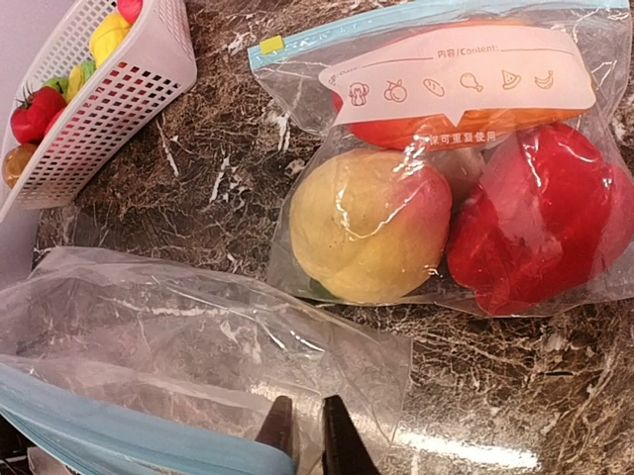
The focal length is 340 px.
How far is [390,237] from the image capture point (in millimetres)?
130

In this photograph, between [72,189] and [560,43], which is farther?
[72,189]

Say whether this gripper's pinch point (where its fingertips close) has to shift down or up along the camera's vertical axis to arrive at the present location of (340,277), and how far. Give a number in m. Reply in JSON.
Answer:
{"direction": "up", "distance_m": 0.035}

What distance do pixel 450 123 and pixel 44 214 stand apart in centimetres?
59.0

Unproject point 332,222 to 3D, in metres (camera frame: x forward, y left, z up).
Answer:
(0.137, -0.010, 0.006)

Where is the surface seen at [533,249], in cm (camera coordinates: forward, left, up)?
(10.8, -8.4, -0.4)

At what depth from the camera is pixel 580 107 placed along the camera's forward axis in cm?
8.5

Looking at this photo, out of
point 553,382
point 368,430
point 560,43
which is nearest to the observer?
point 560,43

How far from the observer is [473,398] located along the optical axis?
0.164 meters

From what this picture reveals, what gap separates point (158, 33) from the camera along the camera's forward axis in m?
0.220

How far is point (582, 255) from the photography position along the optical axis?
0.102m

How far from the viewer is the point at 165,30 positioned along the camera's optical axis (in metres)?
0.233

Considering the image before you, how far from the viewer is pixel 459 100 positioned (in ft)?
0.343

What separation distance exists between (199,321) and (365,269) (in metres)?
0.169

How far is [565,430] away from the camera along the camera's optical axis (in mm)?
135

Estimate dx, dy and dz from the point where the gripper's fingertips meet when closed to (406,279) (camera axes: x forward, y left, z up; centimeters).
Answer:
(4.5, -4.1, 3.4)

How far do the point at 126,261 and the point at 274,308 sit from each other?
6.82 inches

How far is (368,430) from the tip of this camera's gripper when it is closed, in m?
0.122

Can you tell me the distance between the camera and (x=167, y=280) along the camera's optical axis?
0.895 feet

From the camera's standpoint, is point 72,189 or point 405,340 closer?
point 405,340

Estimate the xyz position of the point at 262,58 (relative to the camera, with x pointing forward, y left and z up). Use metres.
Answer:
(0.188, 0.028, 0.110)

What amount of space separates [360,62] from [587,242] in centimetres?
11.3

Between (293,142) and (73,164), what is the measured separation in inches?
10.11

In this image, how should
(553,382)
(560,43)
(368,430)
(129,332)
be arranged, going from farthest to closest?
(129,332) > (368,430) > (553,382) > (560,43)

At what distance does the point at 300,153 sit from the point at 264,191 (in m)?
0.038

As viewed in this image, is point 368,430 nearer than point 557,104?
No

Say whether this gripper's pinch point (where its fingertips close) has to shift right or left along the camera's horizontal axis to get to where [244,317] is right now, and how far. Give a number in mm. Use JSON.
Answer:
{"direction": "left", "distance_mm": 46}
